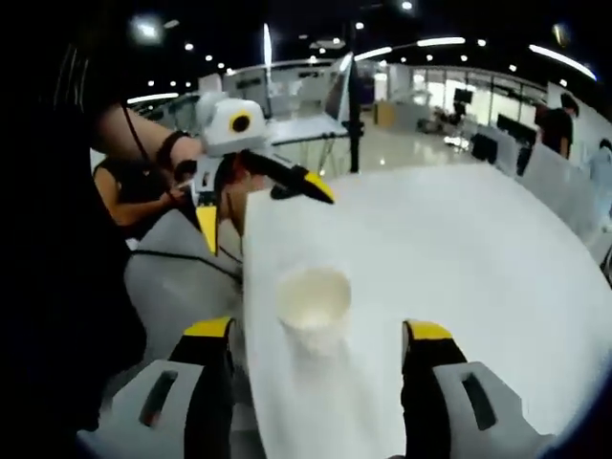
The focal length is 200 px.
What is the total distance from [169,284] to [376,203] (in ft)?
1.535

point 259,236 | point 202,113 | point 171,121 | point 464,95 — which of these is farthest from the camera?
point 171,121

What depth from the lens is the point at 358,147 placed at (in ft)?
2.376

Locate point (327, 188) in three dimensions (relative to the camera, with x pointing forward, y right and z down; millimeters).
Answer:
(249, 14, -55)

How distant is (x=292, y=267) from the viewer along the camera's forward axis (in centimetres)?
35.1

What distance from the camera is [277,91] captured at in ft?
15.137

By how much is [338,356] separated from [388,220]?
311 mm

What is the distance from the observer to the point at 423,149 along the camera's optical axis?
11.326ft

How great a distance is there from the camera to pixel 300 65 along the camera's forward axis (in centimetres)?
427.3

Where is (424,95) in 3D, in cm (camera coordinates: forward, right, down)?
(354.5, 259.2, -333.1)

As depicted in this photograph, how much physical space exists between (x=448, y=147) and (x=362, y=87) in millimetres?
2580

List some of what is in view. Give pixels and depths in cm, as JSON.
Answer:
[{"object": "cup", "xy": [314, 308], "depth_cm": 17.3}]

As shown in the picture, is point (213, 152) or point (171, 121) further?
point (171, 121)

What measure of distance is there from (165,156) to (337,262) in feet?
1.106

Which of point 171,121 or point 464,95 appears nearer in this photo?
point 464,95

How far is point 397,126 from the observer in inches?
166.79

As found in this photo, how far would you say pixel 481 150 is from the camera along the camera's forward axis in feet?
9.216

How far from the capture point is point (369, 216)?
45.1 cm
